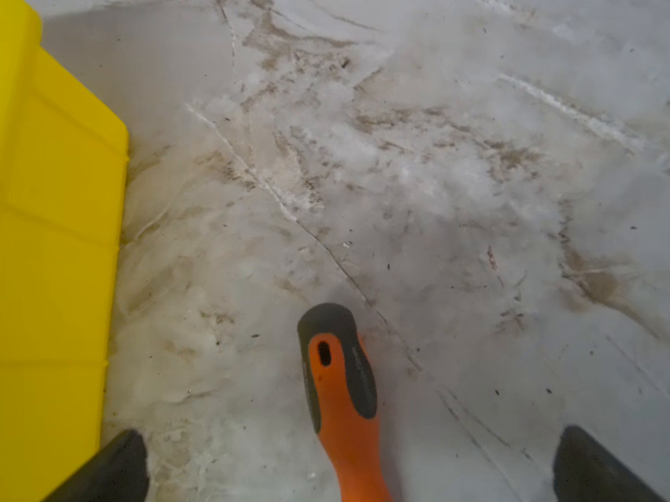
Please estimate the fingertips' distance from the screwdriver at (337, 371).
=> ~5.0 cm
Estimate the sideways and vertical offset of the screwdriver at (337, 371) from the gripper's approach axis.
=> left: 0.6 cm, down: 2.3 cm
